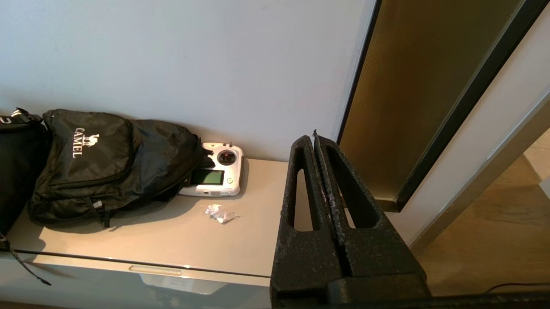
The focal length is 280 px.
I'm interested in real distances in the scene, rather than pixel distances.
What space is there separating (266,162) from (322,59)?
1.204 ft

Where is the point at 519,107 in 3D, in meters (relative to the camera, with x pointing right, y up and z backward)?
(0.590, 0.119, -0.671)

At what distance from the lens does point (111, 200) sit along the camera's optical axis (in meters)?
0.67

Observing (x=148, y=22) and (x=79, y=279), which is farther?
(x=79, y=279)

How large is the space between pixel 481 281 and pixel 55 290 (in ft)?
6.33

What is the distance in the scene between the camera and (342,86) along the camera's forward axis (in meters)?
0.67

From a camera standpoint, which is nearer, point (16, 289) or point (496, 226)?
point (16, 289)

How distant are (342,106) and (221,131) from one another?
35.3 cm

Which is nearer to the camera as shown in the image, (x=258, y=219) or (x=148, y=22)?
(x=148, y=22)

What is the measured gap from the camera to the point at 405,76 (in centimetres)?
65.8

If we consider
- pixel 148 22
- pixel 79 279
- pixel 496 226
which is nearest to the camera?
pixel 148 22

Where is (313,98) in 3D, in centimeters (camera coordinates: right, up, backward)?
(9.3, 14.6, -70.6)

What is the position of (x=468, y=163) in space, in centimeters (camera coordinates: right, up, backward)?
(58.5, -2.3, -84.5)

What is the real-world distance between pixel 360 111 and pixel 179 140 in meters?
0.49

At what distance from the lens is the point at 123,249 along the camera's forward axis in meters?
0.67

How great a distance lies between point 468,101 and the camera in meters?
0.68

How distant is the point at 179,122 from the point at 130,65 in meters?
0.20

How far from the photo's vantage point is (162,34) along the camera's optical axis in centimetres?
60.6

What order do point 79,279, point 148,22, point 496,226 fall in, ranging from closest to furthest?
point 148,22, point 79,279, point 496,226

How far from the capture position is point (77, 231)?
27.11 inches

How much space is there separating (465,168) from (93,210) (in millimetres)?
1051

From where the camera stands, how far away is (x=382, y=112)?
29.54 inches

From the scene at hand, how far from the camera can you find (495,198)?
1.83 meters
